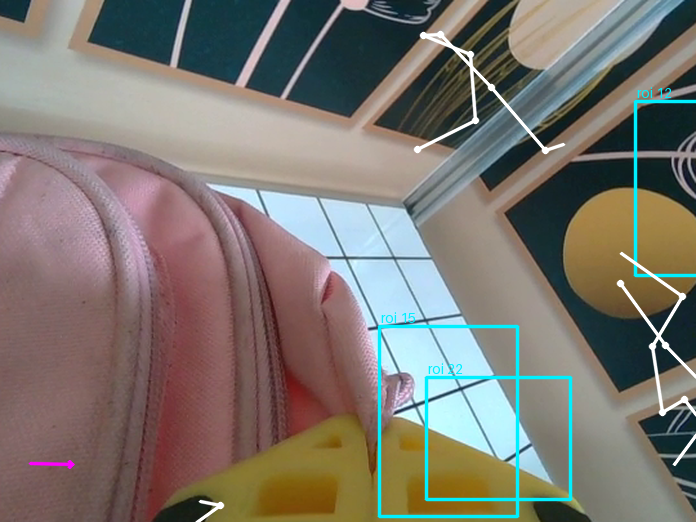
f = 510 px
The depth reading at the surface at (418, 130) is 71.8 centimeters.
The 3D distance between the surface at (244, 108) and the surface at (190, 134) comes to 6.3 centimeters.
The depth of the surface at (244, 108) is 54.0 centimeters.
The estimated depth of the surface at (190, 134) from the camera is 53.8 centimeters.
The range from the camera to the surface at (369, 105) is 62.2 centimeters.
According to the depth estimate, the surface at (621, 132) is 68.2 centimeters from the camera.
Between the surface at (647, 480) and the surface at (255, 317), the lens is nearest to the surface at (255, 317).
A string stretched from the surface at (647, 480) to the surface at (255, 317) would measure 73.2 centimeters.
